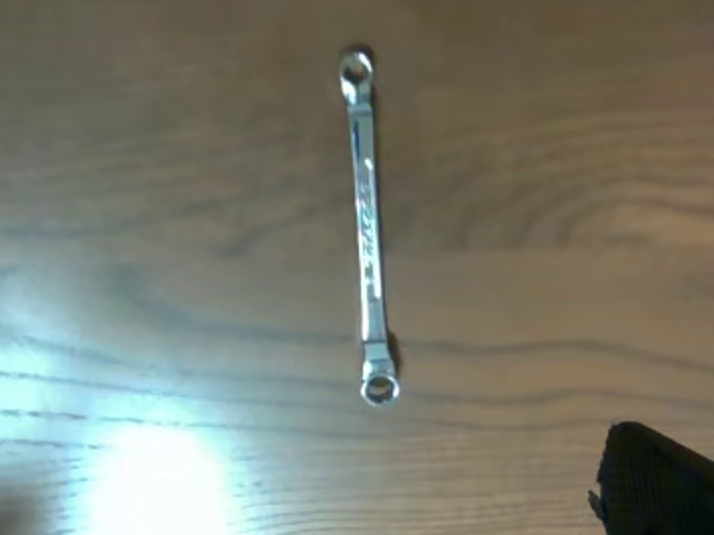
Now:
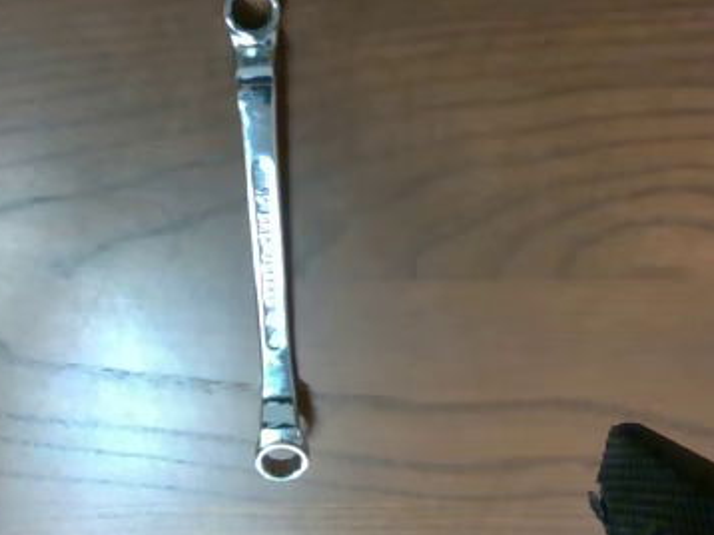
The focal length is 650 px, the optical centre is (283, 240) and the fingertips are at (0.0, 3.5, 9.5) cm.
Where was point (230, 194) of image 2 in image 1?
[341, 190]
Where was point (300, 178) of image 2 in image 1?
[385, 179]
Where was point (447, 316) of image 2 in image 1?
[489, 276]
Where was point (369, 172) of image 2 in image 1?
[430, 174]
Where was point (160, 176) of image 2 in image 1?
[289, 182]
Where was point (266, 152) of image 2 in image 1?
[367, 158]
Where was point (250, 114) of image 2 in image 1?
[356, 132]
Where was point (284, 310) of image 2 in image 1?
[379, 272]
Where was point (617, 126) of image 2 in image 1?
[585, 137]
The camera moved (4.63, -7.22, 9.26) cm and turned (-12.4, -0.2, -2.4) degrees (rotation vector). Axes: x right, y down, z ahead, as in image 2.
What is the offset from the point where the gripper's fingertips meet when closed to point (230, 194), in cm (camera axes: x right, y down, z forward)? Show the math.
In image 1: (341, 190)
Lens distortion: small
With the camera's turn undone = (341, 190) rotated by (12.4, 0.2, 2.4) degrees = (351, 46)
Parallax in y = 46 - 194 = -148 px
Pixels from centre = 46 - 240 = -194 px
Depth = (focal length * move down - pixels from centre * move ahead) / parallax = (650 * (-7.22) - (-194) * 9.26) / (-148) = (-4693 - (-1796.44)) / (-148) = -2896.56 / (-148) = 19.6 cm
Right of the camera = (x - centre x) * depth / focal length = (230 - 283) * 19.6 / 650 = -1.6 cm
Down from the camera = (y - centre y) * depth / focal length = (194 - 240) * 19.6 / 650 = -1.4 cm
Offset = (right, down, depth) - fingertips = (-1.6, -1.4, 19.6) - (0.0, 3.5, 9.5) = (-1.6, -4.9, 10.1) cm
Between the fingers? no
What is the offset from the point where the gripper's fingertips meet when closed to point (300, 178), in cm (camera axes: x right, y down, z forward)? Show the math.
In image 1: (385, 179)
Lens distortion: small
With the camera's turn undone = (385, 179) rotated by (12.4, 0.2, 2.4) degrees = (398, 36)
Parallax in y = 36 - 178 = -142 px
Pixels from centre = 36 - 240 = -204 px
Depth = (focal length * move down - pixels from centre * move ahead) / parallax = (650 * (-7.22) - (-204) * 9.26) / (-142) = (-4693 - (-1889.04)) / (-142) = -2803.96 / (-142) = 19.7 cm
Right of the camera = (x - centre x) * depth / focal length = (300 - 283) * 19.7 / 650 = 0.5 cm
Down from the camera = (y - centre y) * depth / focal length = (178 - 240) * 19.7 / 650 = -1.9 cm
Offset = (right, down, depth) - fingertips = (0.5, -1.9, 19.7) - (0.0, 3.5, 9.5) = (0.5, -5.4, 10.2) cm
Between the fingers? no
